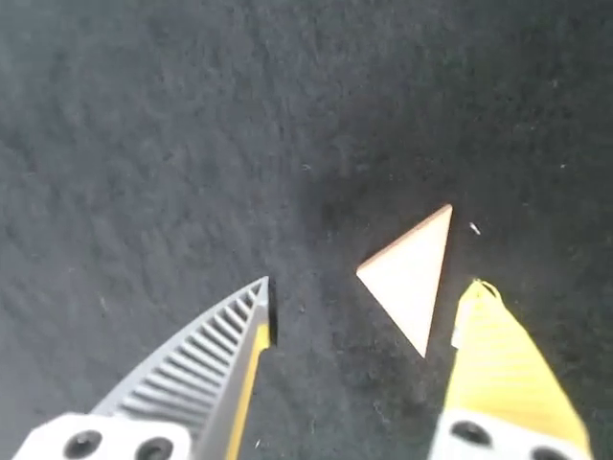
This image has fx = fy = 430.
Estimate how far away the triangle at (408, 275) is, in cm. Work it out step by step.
Physical size ≈ 2.5 cm
Edges: (359, 266), (439, 281)
Size in the image = √((439 - 359)² + (281 - 266)²) = 81 px
Depth = focal length × physical size / size in the image = 430 × 2.5 / 81 = 13.3 cm
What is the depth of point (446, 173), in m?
0.132
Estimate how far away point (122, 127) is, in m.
0.145
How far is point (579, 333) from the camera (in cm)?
13.7
